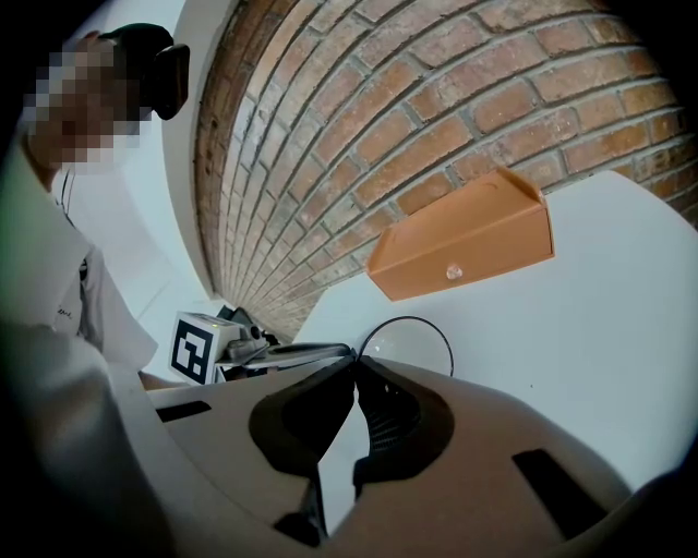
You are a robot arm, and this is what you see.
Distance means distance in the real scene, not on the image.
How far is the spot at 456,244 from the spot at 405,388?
16.1 centimetres

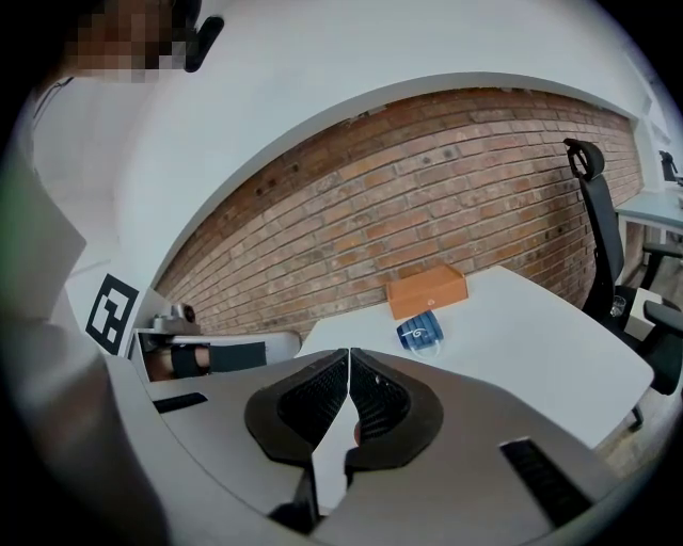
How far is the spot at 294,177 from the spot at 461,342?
74.9 centimetres

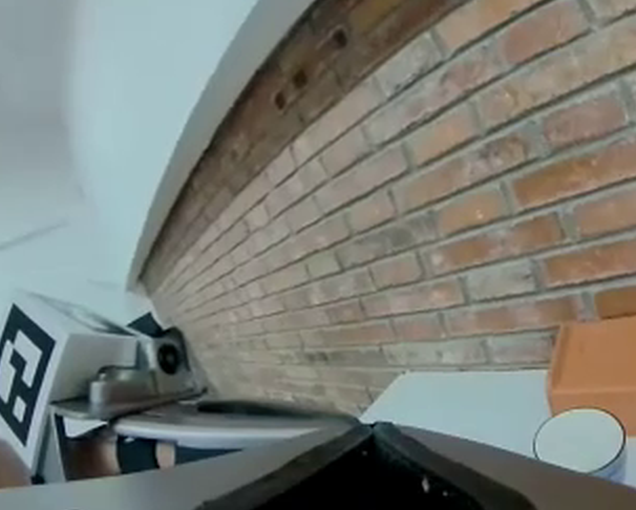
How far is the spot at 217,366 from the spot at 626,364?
175.8 centimetres

